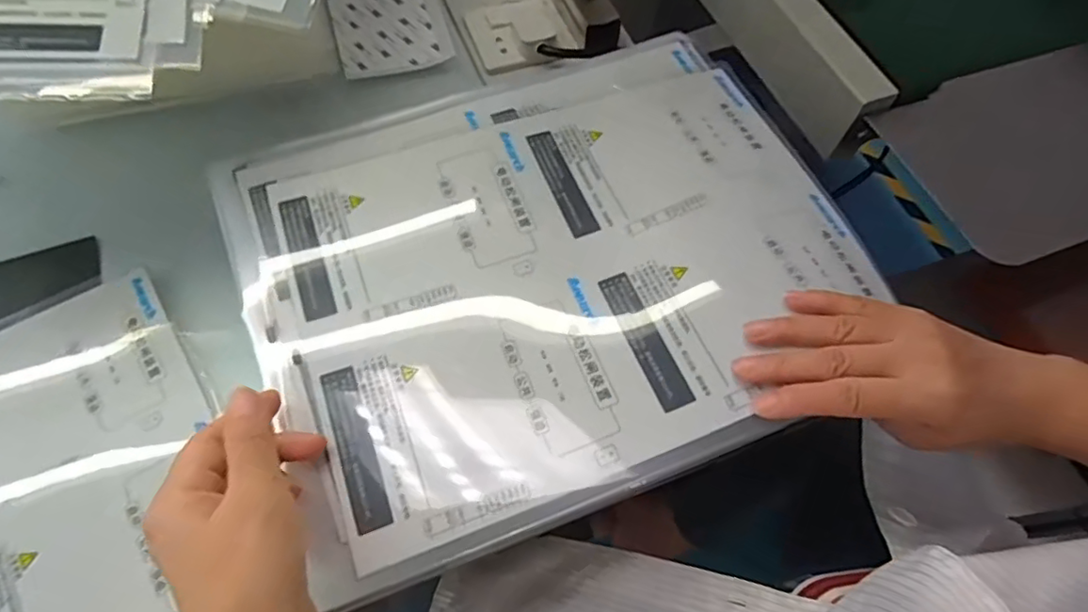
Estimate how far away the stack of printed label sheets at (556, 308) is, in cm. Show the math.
Edges: (268, 380), (827, 194)
Actual size ≈ 38.7 cm
Size in the image = √((827 - 268)² + (380 - 194)²) = 589 px
Focal length ≈ 580 px
Distance = focal length · actual size / size in the image = 580 · 38.7 / 589 = 38.1 cm
